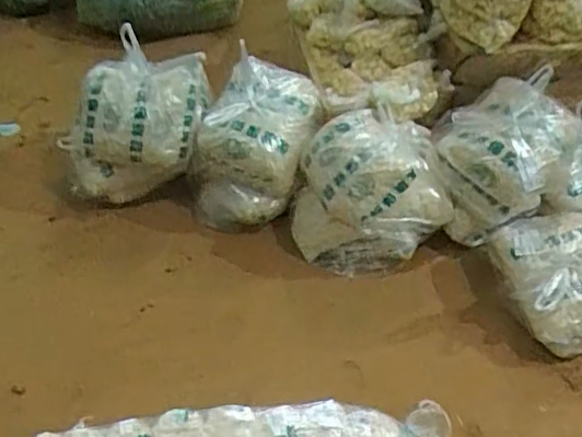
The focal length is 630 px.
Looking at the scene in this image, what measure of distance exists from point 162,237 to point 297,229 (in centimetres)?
32.8

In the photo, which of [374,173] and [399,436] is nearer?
[399,436]

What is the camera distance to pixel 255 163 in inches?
55.09

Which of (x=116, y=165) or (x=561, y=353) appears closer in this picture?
(x=561, y=353)

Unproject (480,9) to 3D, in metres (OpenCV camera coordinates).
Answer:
(0.373, -0.410, 1.256)

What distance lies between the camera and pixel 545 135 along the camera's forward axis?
1276mm

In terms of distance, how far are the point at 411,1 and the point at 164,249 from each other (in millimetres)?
796

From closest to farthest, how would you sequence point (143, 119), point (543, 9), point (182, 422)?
point (182, 422), point (543, 9), point (143, 119)

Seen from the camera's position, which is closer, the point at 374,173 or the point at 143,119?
the point at 374,173

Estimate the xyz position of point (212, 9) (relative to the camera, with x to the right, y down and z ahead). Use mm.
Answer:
(-231, -615, 1854)

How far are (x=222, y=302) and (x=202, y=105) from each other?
0.460m

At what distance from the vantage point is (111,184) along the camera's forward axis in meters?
1.520

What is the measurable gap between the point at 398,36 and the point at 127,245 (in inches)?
31.33

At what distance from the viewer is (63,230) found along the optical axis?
1524 mm

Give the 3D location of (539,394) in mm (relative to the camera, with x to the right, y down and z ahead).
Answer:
(507, 359, 1289)

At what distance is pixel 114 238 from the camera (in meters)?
1.519

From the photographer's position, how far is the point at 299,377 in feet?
4.362

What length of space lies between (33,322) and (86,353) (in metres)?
0.160

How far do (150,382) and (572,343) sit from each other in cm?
88.1

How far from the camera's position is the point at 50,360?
1342 millimetres

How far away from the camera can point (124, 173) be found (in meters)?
1.489

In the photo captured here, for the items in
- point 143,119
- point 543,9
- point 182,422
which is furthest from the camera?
point 143,119

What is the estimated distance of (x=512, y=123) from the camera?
50.47 inches
